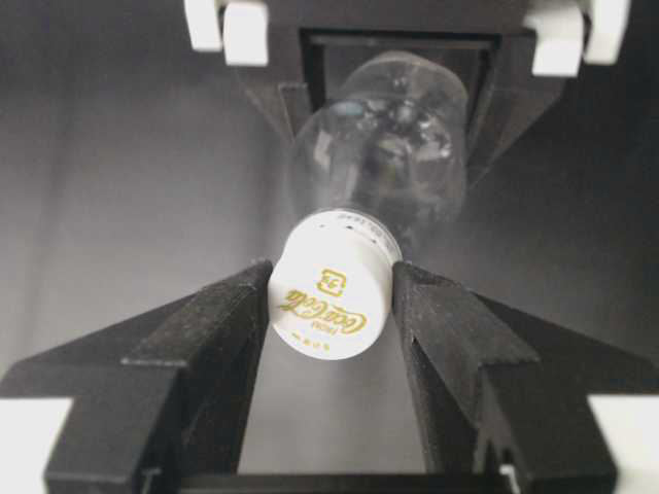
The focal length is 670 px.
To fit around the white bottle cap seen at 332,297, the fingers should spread 27 mm.
